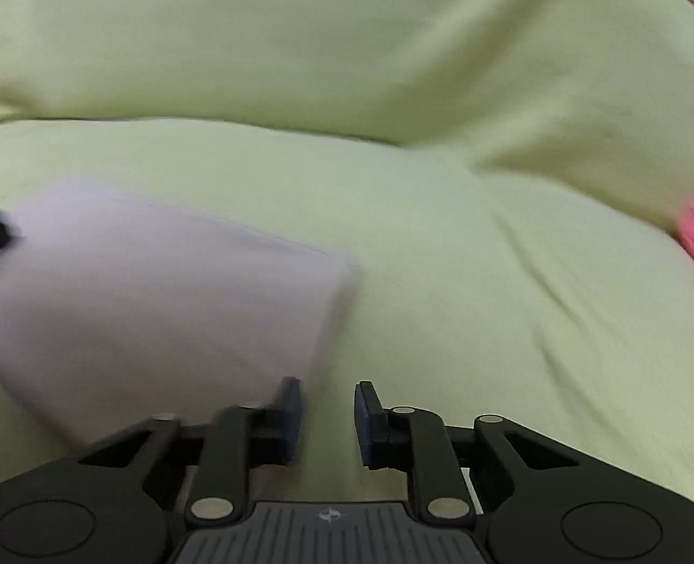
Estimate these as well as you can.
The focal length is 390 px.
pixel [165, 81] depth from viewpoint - 50.9 centimeters
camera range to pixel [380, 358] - 22.4 centimeters
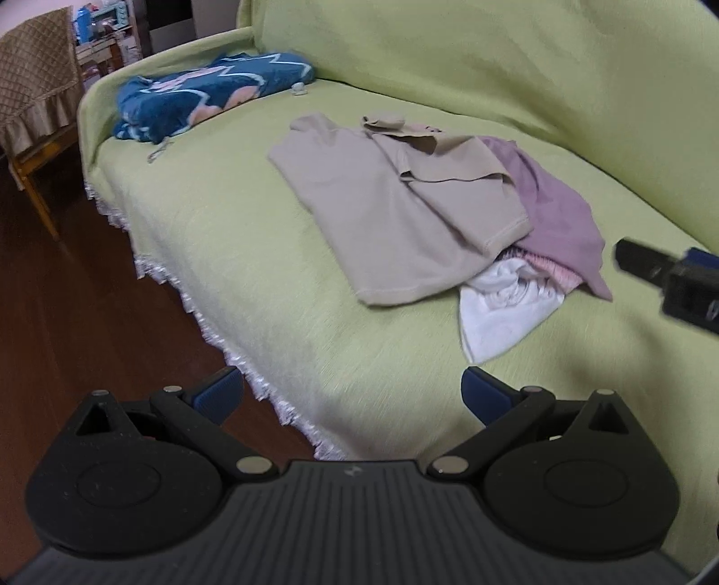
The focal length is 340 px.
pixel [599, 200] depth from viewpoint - 41.3 centimeters
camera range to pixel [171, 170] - 46.8 centimeters
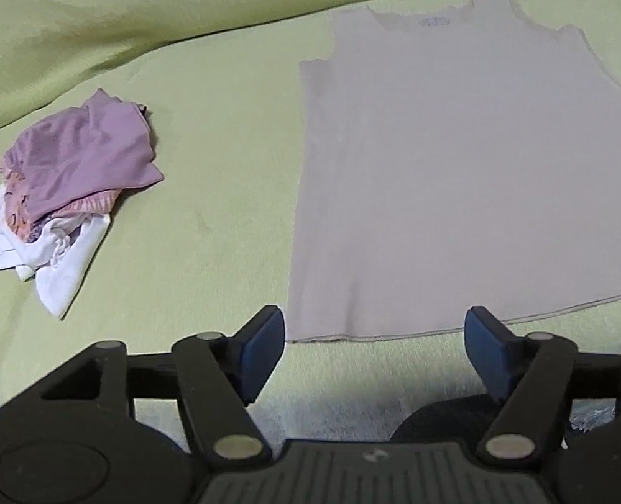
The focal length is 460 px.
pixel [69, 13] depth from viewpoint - 64.2 centimeters
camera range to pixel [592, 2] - 52.8 centimeters
